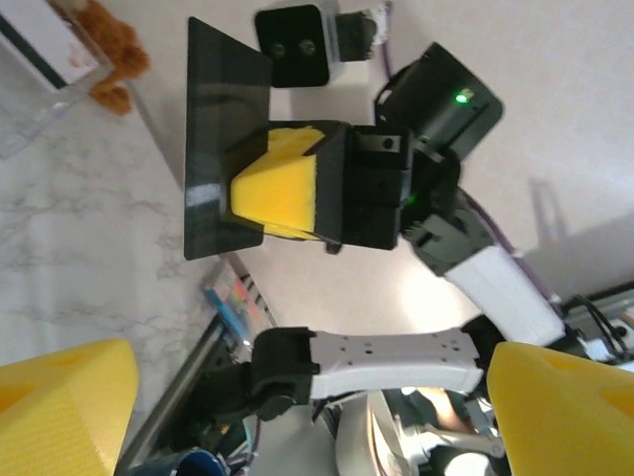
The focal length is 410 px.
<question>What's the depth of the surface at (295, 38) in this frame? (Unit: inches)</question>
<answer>The depth is 8.3 inches.</answer>
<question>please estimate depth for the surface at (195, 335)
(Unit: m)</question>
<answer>0.543 metres from the camera.</answer>
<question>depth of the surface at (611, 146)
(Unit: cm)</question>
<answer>I'd estimate 67.4 centimetres.</answer>
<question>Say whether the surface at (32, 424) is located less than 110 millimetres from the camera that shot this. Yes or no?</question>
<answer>yes</answer>
